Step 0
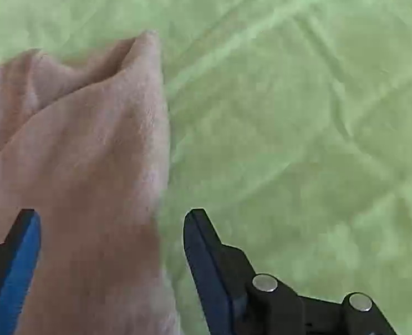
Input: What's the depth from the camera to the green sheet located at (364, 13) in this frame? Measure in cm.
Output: 16.2 centimetres
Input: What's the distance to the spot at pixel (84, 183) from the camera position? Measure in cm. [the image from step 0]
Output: 15.5 centimetres
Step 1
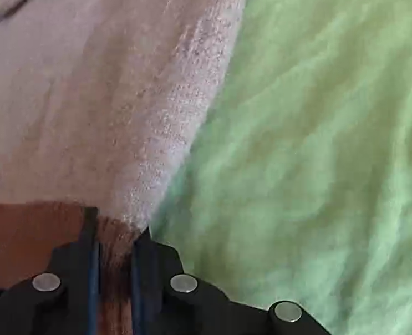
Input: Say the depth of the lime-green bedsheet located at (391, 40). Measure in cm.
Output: 9.4 centimetres
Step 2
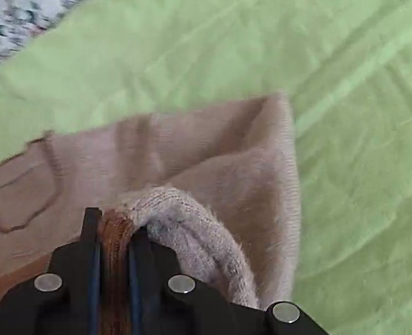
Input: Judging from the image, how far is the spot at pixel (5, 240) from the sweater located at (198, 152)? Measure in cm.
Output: 21.5 centimetres
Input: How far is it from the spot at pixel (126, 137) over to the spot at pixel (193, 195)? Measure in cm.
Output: 8.6 centimetres
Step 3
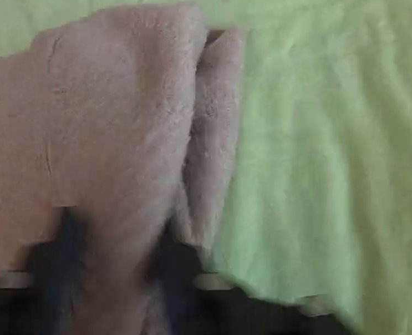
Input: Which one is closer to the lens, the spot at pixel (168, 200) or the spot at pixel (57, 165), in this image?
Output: the spot at pixel (168, 200)
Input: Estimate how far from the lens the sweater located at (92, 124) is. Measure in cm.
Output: 13.4 centimetres
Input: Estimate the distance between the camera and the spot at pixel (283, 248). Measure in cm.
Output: 13.9 centimetres
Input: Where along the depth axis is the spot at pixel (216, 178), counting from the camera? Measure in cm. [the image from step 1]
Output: 11.0 centimetres
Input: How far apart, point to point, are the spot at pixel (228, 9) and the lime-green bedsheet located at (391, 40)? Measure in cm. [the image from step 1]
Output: 7.1 centimetres
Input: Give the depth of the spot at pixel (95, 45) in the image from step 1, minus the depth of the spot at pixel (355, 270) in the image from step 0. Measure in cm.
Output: 11.1 centimetres
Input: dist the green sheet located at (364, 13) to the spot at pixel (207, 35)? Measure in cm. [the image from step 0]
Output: 9.3 centimetres
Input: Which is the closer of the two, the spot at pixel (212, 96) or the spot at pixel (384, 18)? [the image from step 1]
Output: the spot at pixel (384, 18)
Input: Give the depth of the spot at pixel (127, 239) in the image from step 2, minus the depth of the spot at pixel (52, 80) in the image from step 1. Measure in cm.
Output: -15.4 centimetres
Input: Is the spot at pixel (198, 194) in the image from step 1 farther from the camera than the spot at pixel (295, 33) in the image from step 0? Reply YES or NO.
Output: NO
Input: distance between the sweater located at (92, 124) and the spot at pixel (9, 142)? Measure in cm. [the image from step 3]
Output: 6.0 centimetres
